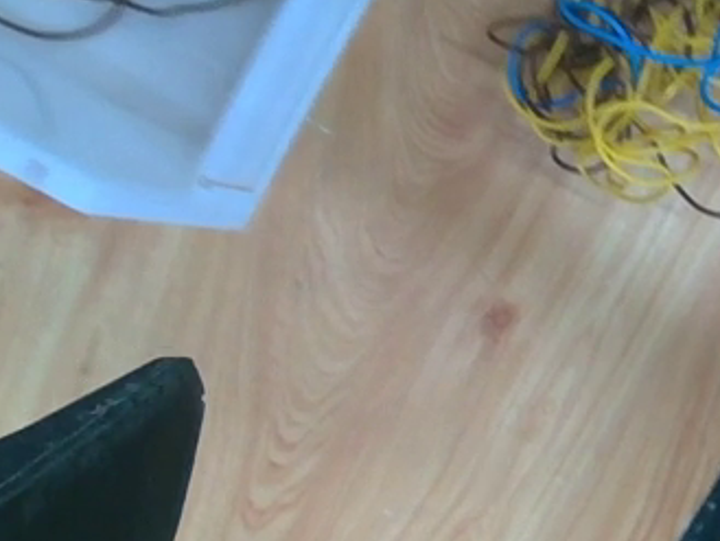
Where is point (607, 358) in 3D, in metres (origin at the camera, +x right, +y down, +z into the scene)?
(0.098, 0.035, 0.364)

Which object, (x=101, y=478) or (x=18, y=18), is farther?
(x=18, y=18)

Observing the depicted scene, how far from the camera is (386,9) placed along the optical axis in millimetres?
326

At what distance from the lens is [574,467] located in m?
0.380

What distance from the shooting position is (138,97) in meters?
0.338

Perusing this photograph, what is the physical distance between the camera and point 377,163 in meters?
0.343

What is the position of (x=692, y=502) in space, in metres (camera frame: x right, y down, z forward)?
(0.140, 0.098, 0.384)

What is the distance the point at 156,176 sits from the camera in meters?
0.295

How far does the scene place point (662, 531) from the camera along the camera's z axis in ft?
1.275

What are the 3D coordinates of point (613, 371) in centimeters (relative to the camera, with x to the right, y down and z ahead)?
(10.1, 4.0, 36.5)

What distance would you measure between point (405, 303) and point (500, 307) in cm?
3.6

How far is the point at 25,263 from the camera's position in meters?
0.363

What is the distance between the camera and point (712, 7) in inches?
12.22

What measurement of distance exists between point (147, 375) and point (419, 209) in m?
0.218

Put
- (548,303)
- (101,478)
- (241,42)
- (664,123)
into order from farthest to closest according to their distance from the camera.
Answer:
1. (548,303)
2. (241,42)
3. (664,123)
4. (101,478)

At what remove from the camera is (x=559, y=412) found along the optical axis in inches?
14.66

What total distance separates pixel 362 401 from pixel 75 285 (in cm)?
11.6

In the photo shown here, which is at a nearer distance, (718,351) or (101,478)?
(101,478)

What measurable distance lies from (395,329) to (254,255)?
2.35 inches

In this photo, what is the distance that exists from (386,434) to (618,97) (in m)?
0.167

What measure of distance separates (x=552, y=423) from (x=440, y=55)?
0.497 feet

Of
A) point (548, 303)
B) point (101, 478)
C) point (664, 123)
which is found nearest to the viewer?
point (101, 478)
